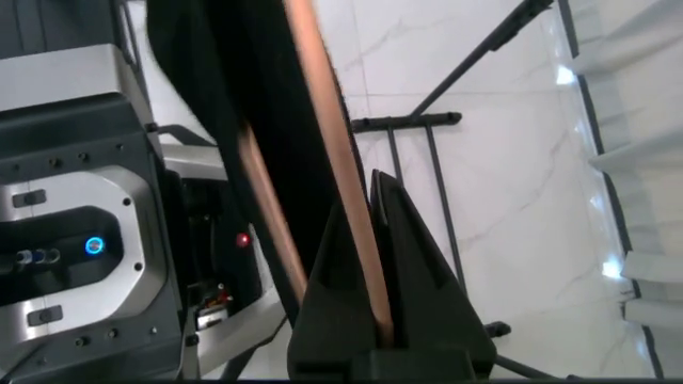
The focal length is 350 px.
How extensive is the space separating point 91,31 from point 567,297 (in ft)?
4.762

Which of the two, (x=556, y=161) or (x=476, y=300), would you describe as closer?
(x=476, y=300)

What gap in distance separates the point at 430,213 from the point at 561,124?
0.677 m

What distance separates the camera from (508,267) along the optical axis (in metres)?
1.173

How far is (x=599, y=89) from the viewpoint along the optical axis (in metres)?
1.317

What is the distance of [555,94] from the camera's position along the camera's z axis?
1.349m

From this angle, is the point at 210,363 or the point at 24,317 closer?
the point at 24,317

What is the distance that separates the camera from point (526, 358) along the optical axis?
1129 millimetres

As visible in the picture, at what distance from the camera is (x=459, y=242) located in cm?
115.1

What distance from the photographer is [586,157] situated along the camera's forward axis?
1.324m

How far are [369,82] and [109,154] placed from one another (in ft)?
3.164

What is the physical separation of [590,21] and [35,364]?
181.7 centimetres

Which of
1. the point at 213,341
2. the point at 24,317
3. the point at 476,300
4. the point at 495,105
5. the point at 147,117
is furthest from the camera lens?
the point at 495,105

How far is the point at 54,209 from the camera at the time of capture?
0.314 metres

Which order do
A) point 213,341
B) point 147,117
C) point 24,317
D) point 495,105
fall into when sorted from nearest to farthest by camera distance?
point 24,317 < point 147,117 < point 213,341 < point 495,105

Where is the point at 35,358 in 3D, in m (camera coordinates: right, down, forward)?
(-0.275, 0.151, 0.309)

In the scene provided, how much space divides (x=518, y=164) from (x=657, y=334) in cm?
75.1

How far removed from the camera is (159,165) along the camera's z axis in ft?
1.189

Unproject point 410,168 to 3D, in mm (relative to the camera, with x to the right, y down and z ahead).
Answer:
(236, -81, 1160)

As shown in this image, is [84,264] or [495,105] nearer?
[84,264]

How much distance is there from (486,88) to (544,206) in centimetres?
48.4

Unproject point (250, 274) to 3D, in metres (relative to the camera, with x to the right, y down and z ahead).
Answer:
(-0.195, 0.180, 0.756)

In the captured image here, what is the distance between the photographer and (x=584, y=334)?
46.74 inches
